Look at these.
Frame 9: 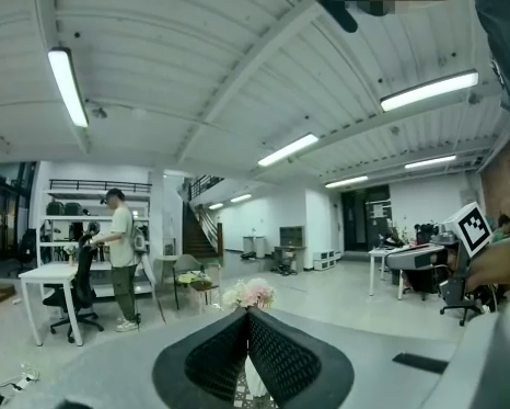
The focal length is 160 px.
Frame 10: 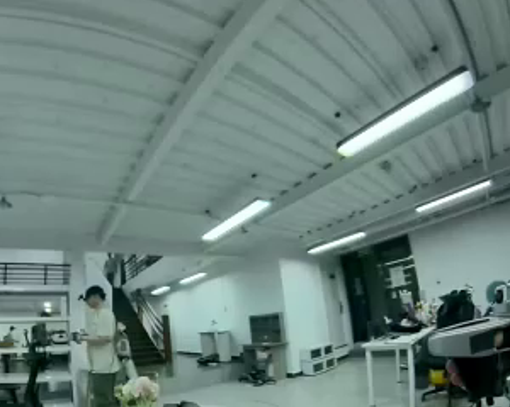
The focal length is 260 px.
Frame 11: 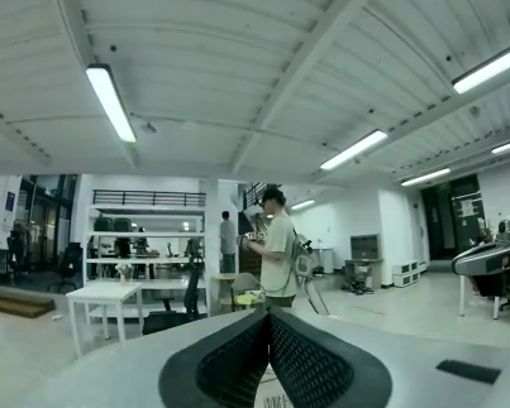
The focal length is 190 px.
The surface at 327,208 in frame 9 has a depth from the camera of 5.41 m.
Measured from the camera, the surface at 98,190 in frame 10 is 2.76 m away.
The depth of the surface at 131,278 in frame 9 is 1.51 m.
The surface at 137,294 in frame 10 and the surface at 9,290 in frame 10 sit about 3.67 m from each other.
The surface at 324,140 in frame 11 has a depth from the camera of 3.05 m.
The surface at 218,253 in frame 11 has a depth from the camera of 3.48 m.
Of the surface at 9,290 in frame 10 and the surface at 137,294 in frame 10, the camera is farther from the surface at 137,294 in frame 10.
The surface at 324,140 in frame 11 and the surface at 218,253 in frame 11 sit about 2.75 m from each other.
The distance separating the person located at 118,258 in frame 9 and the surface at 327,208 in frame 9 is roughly 5.63 m.
